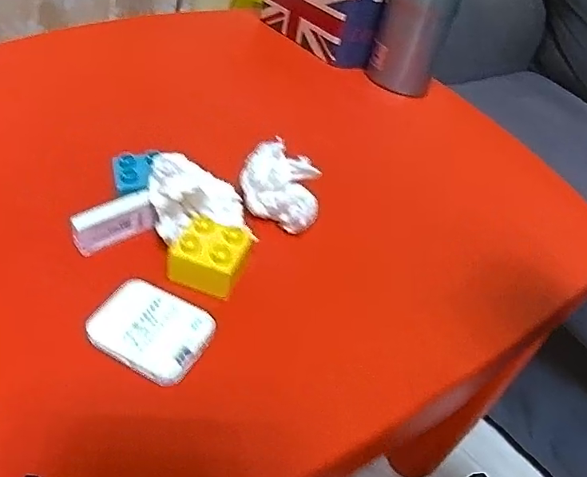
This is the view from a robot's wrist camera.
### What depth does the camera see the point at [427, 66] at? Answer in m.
~0.460 meters

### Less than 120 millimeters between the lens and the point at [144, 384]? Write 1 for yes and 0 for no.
0

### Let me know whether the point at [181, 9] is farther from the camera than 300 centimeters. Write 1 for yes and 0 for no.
0

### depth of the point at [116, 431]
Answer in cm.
~17.0 centimeters

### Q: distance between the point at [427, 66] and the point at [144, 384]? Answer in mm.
~408 millimeters

